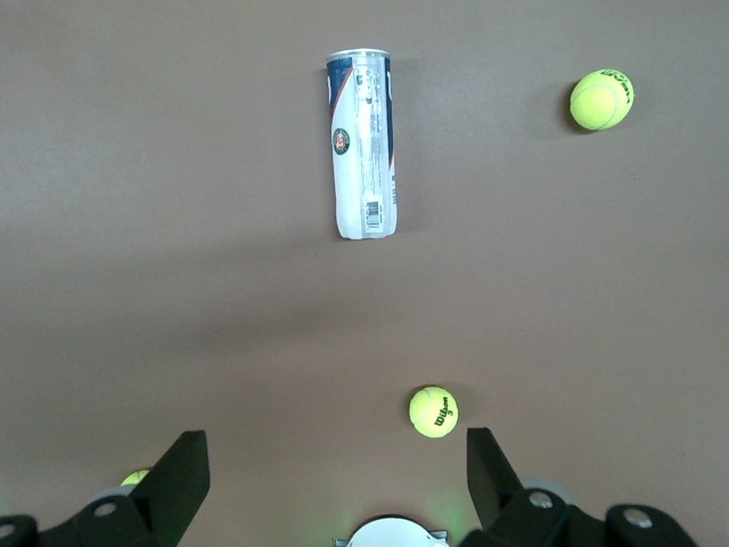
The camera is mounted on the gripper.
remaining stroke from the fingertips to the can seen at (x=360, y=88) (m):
0.35
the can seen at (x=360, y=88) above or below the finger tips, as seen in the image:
above
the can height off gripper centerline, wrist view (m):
0.23 up
